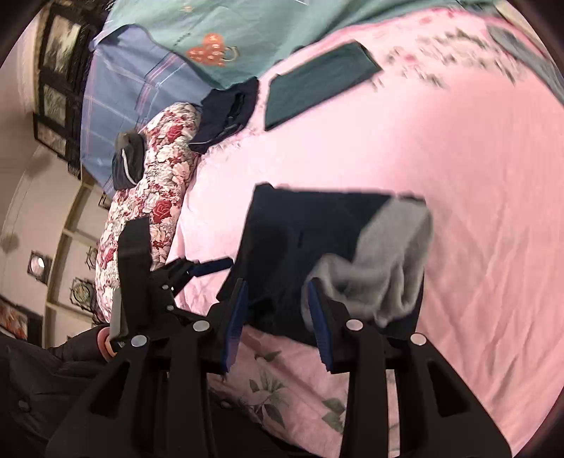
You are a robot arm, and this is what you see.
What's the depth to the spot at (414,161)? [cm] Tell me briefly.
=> I'd estimate 20.6 centimeters.
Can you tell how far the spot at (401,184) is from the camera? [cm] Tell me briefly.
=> About 20.8 centimeters from the camera.
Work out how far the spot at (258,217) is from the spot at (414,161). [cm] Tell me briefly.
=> Approximately 20.1 centimeters.
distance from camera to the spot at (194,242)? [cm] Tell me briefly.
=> Maybe 47.6 centimeters.
